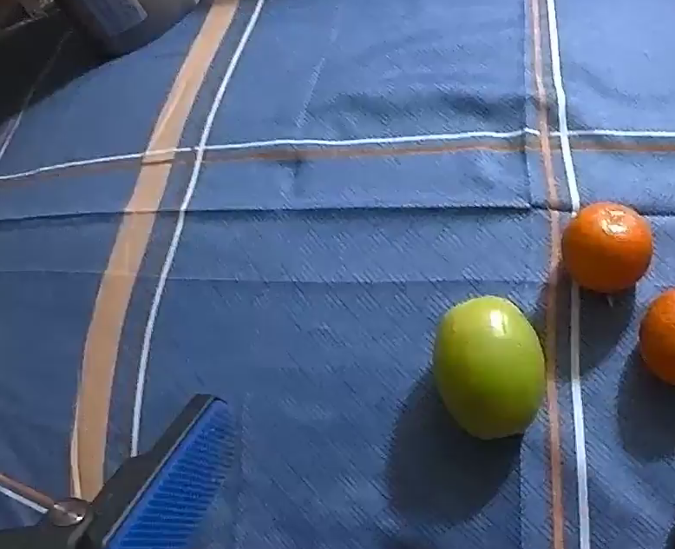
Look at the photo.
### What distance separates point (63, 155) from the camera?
35.0 cm.

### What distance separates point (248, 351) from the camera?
23.8 cm.

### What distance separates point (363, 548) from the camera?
18.8 cm.

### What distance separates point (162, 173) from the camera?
30.4 cm.

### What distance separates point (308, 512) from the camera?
20.0 cm.

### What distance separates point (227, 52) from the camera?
33.4 cm.

